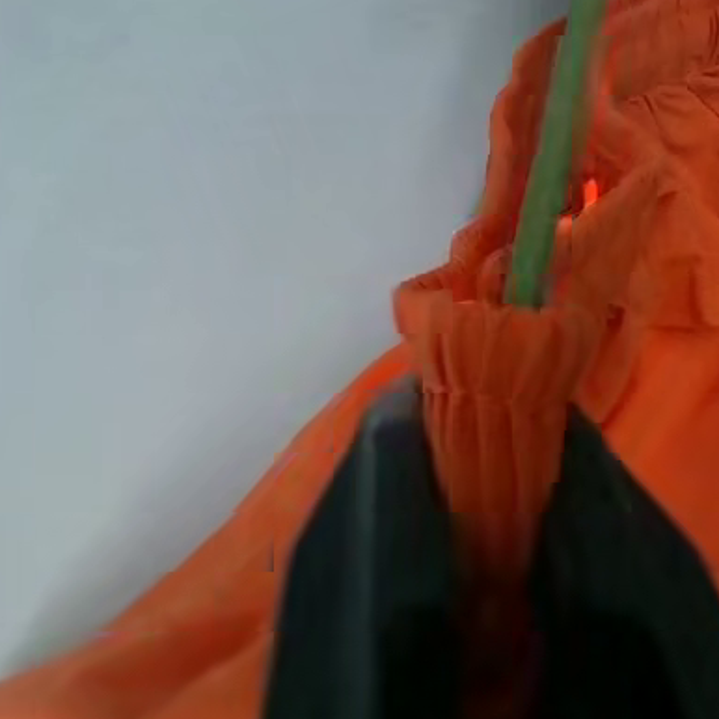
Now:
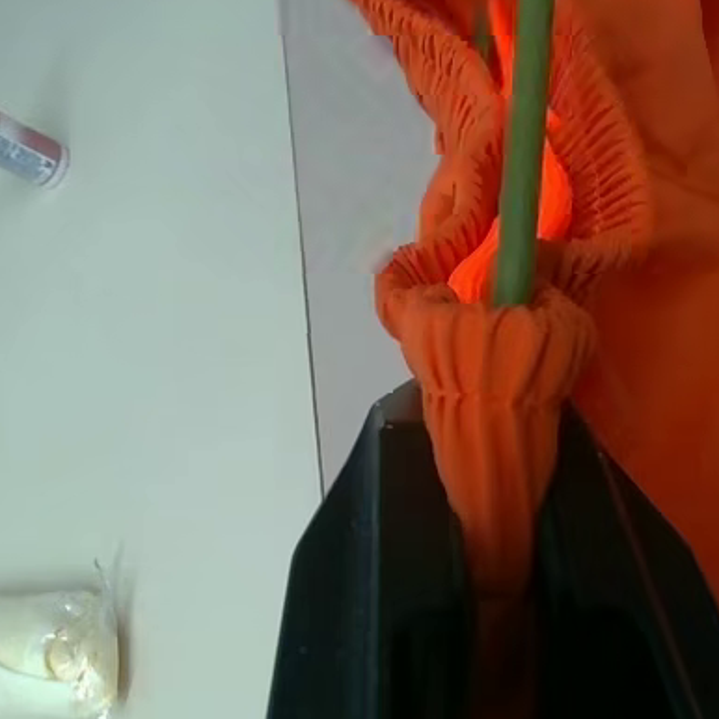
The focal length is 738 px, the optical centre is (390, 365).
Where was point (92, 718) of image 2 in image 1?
out of view
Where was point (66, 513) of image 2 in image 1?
out of view
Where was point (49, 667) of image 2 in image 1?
out of view
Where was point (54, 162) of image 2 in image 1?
out of view
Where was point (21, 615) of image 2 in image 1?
out of view
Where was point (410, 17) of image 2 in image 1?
moved
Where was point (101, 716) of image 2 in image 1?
out of view
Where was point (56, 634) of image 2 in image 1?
out of view
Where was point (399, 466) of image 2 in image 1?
on the gripper
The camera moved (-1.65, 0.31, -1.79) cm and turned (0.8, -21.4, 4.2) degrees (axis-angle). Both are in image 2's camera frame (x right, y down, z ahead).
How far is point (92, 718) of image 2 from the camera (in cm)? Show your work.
Same point in image 1: out of view, so can't triangulate
Depth by eye ≈ 40.4 cm
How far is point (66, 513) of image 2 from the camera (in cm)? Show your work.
Same point in image 1: out of view, so can't triangulate
Depth by eye ≈ 46.7 cm
